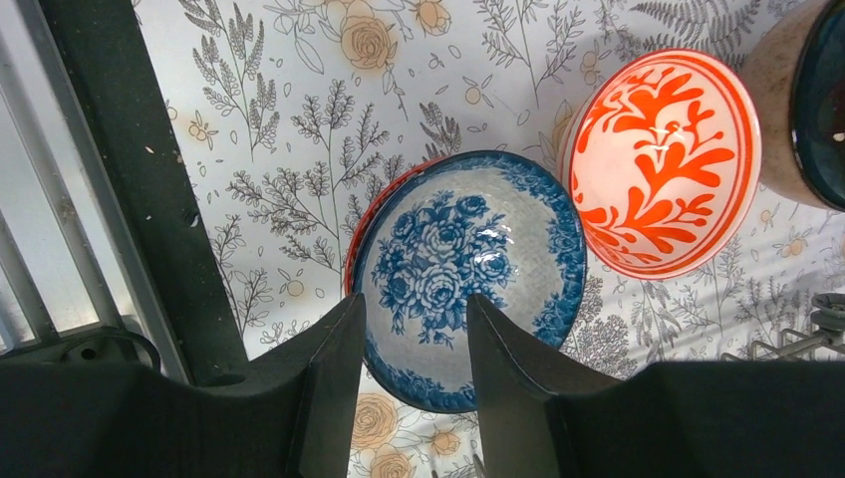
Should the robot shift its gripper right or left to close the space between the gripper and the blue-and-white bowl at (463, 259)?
Right

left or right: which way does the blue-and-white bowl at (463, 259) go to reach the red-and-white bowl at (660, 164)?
Right

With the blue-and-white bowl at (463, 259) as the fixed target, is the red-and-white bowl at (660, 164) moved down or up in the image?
Down

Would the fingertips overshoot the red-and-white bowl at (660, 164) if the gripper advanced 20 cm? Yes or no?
Yes

